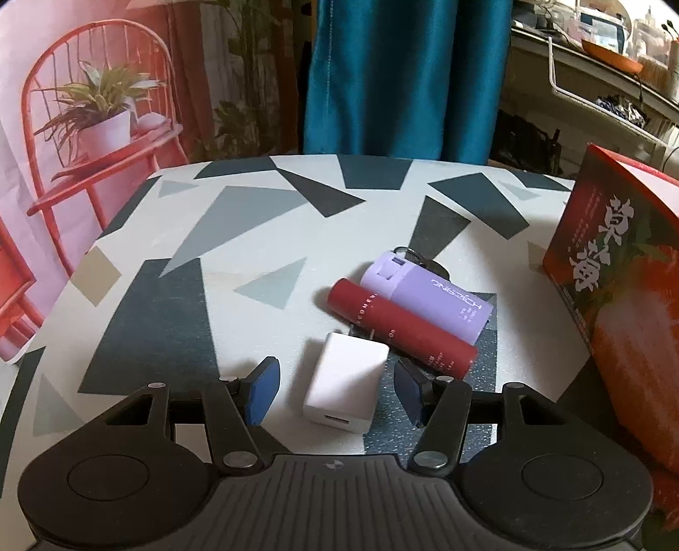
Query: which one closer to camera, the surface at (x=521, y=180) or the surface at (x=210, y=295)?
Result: surface at (x=210, y=295)
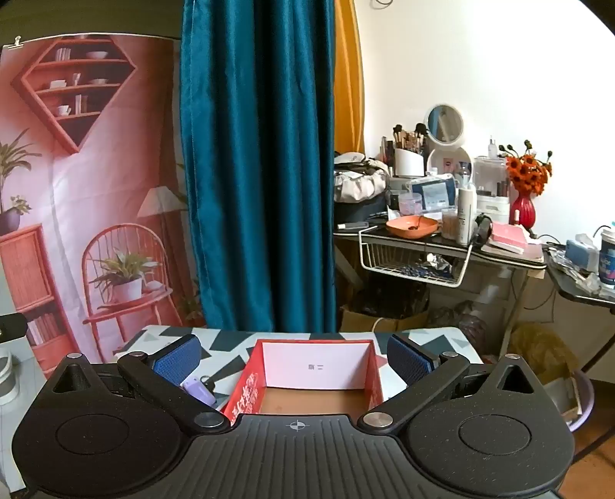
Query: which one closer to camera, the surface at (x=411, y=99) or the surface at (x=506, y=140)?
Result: surface at (x=506, y=140)
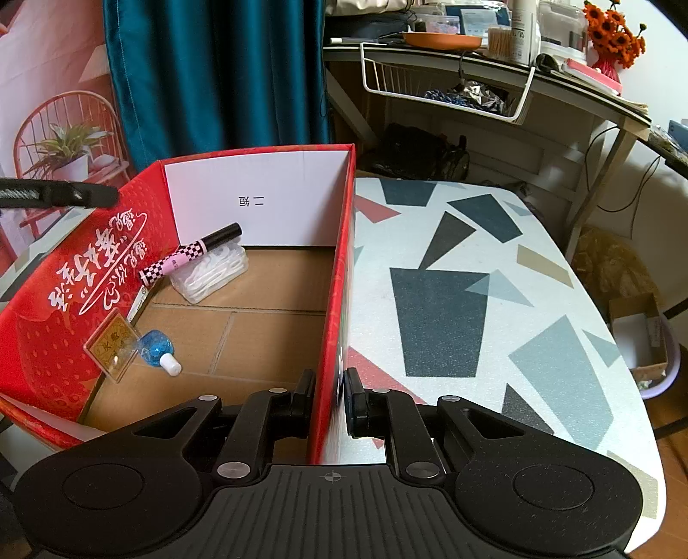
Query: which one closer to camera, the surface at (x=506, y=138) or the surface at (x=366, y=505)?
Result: surface at (x=366, y=505)
